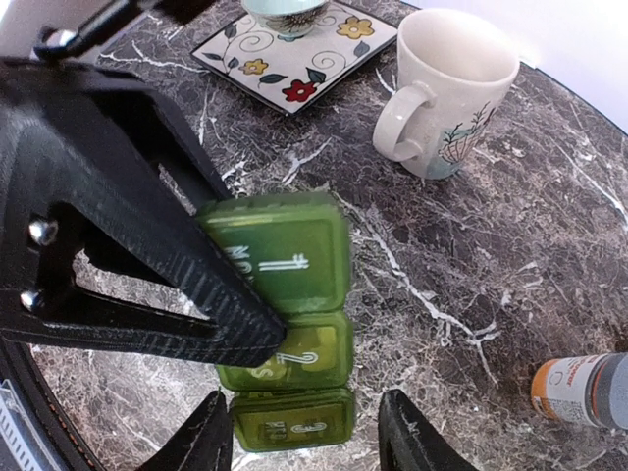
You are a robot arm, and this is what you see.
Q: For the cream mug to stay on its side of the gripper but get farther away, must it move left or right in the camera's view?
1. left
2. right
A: 2.
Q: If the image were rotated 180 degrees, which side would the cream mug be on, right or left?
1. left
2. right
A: 1.
